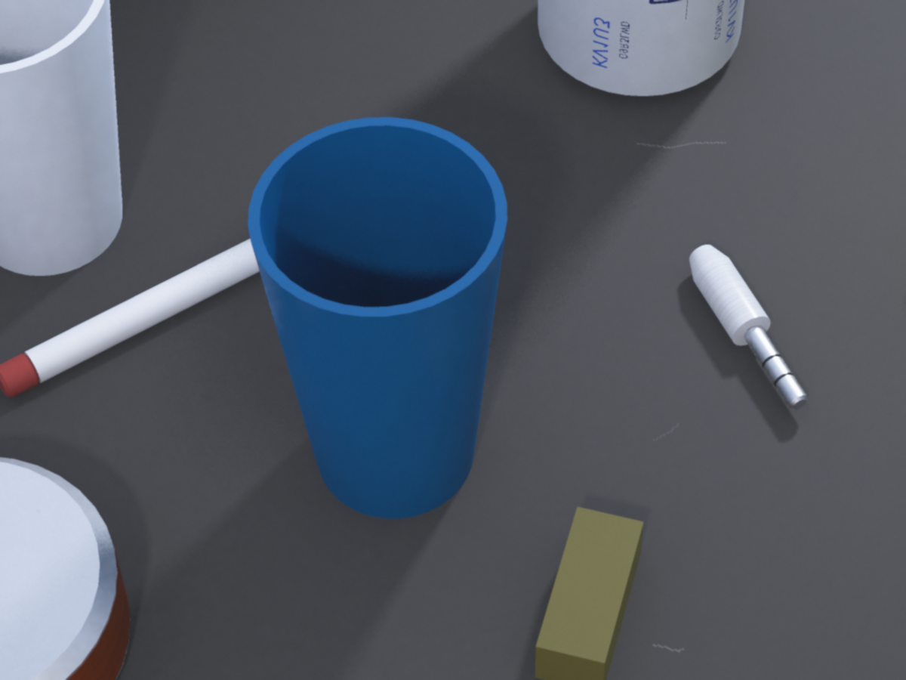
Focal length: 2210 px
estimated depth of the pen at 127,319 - 67.7 centimetres.
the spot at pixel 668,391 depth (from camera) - 66.8 centimetres.
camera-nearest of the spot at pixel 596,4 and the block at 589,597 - The block at 589,597.
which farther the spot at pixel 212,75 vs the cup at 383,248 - The spot at pixel 212,75.
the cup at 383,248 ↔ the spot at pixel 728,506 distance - 12.6 centimetres.
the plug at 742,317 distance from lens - 66.9 centimetres.
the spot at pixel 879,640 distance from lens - 61.6 centimetres.
